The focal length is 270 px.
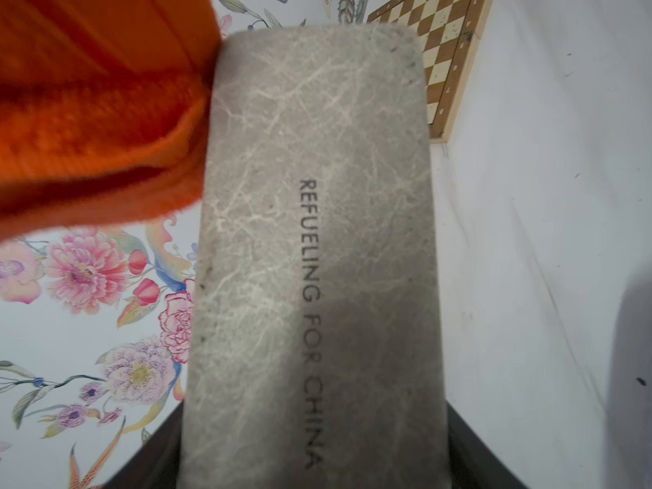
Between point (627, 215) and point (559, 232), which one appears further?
point (559, 232)

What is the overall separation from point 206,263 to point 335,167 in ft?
0.15

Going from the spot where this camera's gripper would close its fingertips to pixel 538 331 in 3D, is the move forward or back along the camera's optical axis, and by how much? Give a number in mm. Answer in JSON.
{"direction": "forward", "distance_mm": 142}

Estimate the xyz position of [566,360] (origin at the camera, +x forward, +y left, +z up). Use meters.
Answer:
(0.222, -0.184, -0.083)

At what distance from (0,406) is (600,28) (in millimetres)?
826

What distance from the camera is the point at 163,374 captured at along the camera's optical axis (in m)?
0.50

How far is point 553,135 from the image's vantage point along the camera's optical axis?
0.26 metres

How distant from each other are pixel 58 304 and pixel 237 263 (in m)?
0.51

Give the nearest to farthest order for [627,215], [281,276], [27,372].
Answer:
1. [281,276]
2. [627,215]
3. [27,372]

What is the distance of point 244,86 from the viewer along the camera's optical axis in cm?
8.6

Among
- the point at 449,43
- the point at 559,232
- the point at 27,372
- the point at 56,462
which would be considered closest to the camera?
the point at 559,232

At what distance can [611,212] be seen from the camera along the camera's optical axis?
0.22 metres

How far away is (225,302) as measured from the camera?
74mm

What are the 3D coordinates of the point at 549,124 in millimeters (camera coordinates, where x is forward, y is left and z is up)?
(261, -206, 104)

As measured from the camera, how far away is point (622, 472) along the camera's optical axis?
19.2 centimetres

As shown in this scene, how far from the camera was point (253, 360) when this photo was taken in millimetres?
72

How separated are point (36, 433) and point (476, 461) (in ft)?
2.07

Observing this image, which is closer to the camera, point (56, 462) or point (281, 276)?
point (281, 276)

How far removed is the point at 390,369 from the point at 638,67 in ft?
1.03

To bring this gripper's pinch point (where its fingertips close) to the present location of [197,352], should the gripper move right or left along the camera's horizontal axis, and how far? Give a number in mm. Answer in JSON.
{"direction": "left", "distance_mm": 29}

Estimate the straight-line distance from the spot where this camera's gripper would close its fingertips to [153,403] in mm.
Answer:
554

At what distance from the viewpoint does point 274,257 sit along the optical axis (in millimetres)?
77

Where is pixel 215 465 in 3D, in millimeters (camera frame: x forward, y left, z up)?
(68, 28, -52)

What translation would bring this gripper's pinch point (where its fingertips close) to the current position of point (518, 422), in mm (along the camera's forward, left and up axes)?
(139, -162, -88)

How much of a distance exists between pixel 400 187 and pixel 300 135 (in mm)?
33

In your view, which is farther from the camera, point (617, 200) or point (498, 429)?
point (498, 429)

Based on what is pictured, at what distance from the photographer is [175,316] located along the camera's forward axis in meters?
0.49
